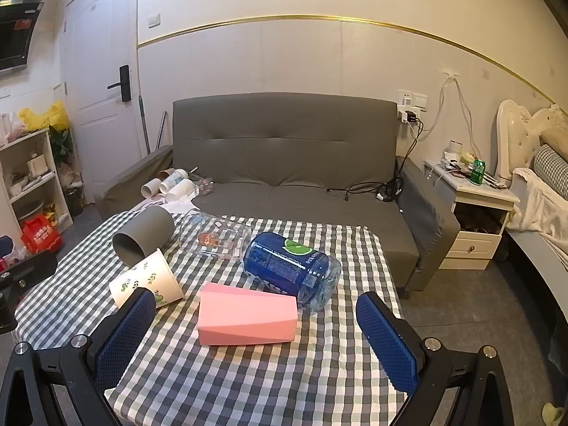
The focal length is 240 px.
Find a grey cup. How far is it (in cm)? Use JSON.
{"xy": [149, 230], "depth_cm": 34.9}
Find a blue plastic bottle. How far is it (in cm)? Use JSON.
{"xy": [290, 268], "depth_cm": 26.3}
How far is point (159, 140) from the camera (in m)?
1.29
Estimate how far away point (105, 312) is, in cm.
26.8
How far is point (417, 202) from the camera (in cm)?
76.1
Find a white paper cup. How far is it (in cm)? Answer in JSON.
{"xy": [153, 275], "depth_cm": 25.7}
